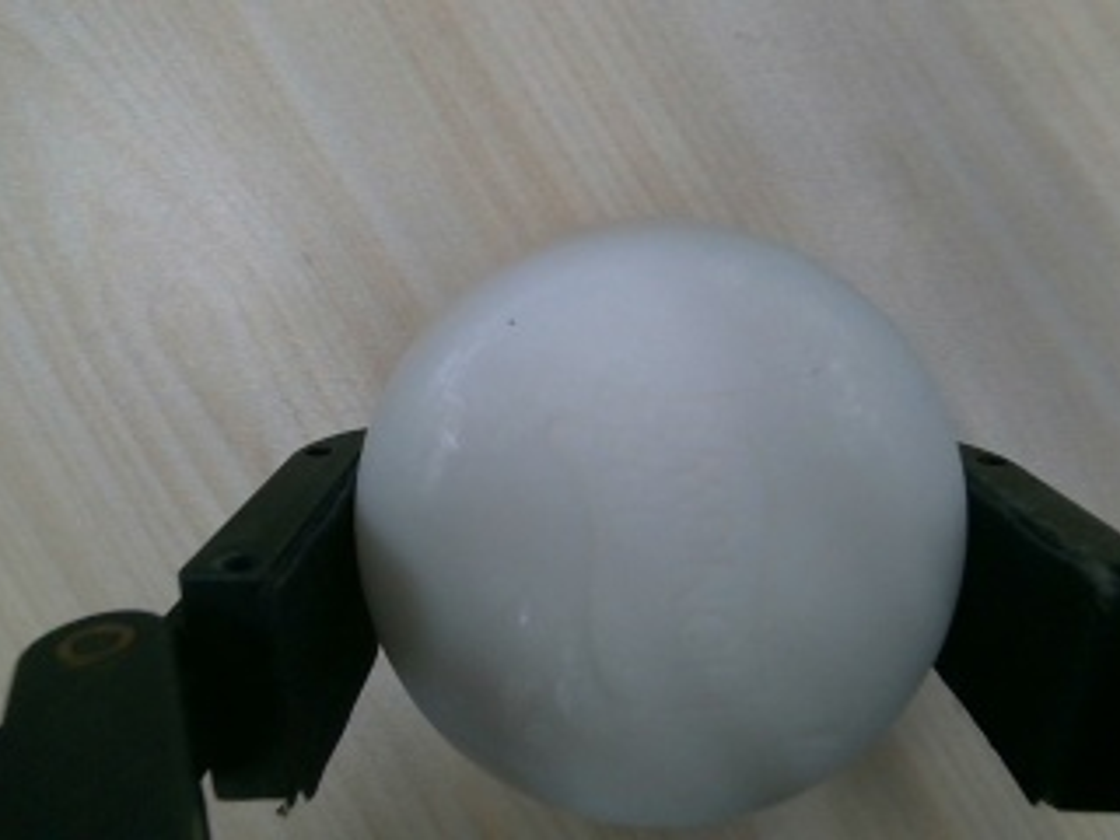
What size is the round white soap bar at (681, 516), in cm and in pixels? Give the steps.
True size ≈ 6.2 cm
Opposite edges: (394, 660), (936, 389)
Apparent size = √((936 − 394)² + (660 − 389)²) = 606 px
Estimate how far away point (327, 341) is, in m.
0.123
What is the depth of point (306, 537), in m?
0.073
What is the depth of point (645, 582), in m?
0.070
